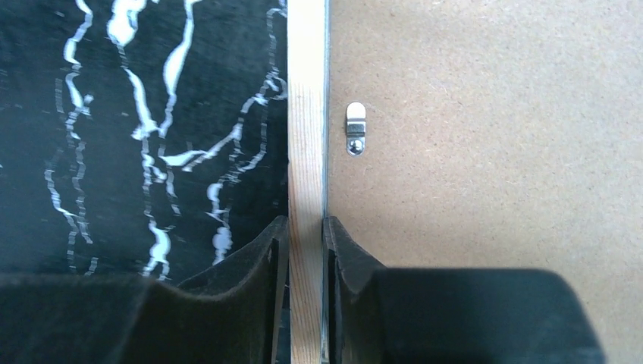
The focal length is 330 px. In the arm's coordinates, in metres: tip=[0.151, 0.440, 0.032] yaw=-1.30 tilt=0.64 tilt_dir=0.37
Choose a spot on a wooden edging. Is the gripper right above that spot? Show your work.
Wooden edging: pixel (300, 180)
Where the gripper would land: (305, 222)
Gap right in the image ≈ -0.002 m
Gap up in the image ≈ 0.019 m
Image right, in the arm's axes = (cos(yaw), sin(yaw)) = (cos(-1.30), sin(-1.30)) = (0.267, -0.964)
Image up, in the arm's axes = (-sin(yaw), cos(yaw)) = (0.964, 0.267)
Move = gap right · image right + gap up · image up = -0.002 · (0.267, -0.964) + 0.019 · (0.964, 0.267) = (0.018, 0.007) m
Goal = tip + move = (0.151, 0.440) + (0.018, 0.007) = (0.169, 0.447) m
Distance to move = √(0.018² + 0.007²) = 0.019 m
Lined up (within 0.02 m)? 0.019 < 0.02, so yes
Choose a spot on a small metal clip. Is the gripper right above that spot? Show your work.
Small metal clip: pixel (356, 110)
Where the gripper would land: (305, 222)
Gap right in the image ≈ 0.022 m
Gap up in the image ≈ 0.050 m
Image right, in the arm's axes = (cos(yaw), sin(yaw)) = (cos(-1.30), sin(-1.30)) = (0.267, -0.964)
Image up, in the arm's axes = (-sin(yaw), cos(yaw)) = (0.964, 0.267)
Move = gap right · image right + gap up · image up = 0.022 · (0.267, -0.964) + 0.050 · (0.964, 0.267) = (0.054, -0.008) m
Goal = tip + move = (0.151, 0.440) + (0.054, -0.008) = (0.205, 0.432) m
Distance to move = √(0.054² + (-0.008)²) = 0.055 m
Lined up (within 0.02 m)? 0.055 ≥ 0.02, so no
